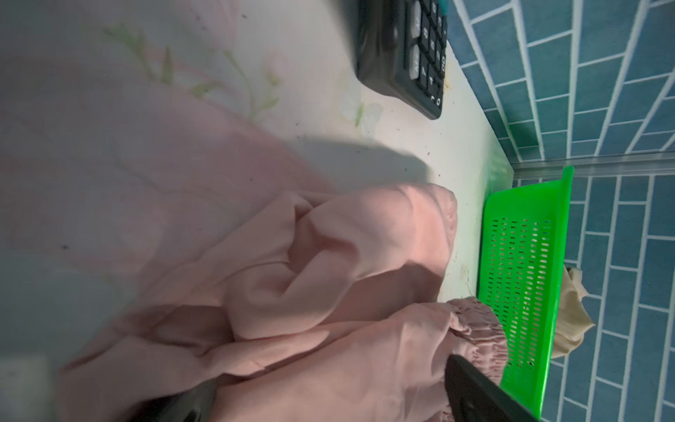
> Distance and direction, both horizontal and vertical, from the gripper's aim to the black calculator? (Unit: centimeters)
Right by 4.3 cm; up by 12.3 cm.
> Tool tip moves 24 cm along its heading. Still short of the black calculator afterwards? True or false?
False.
